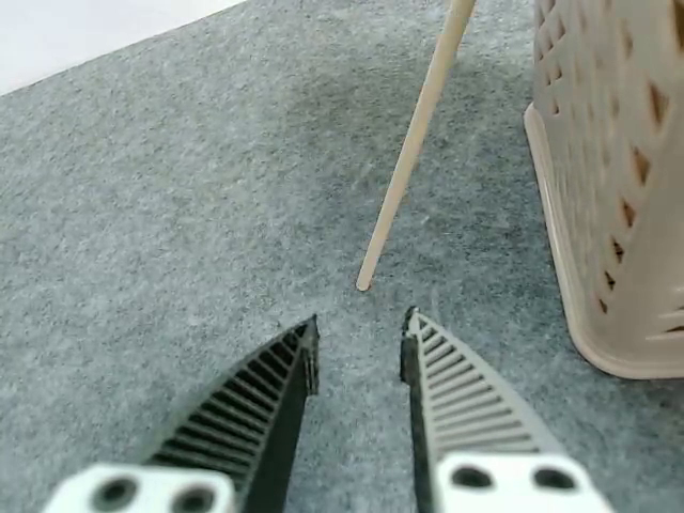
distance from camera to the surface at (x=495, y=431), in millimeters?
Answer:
It's 87 millimeters away.
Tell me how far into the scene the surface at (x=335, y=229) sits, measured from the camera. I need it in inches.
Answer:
Roughly 8.9 inches.
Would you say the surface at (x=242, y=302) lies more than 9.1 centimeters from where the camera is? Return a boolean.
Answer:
True
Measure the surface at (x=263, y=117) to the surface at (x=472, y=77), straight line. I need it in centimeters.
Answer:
Straight line: 12.1 centimeters.
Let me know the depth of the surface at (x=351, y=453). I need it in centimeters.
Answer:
About 17.0 centimeters.
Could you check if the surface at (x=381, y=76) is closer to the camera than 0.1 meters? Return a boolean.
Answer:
False
